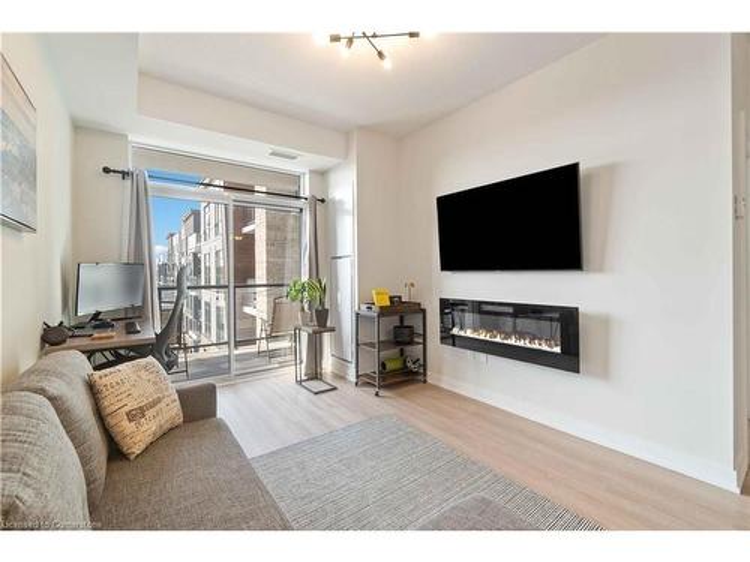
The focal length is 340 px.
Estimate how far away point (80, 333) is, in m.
2.364
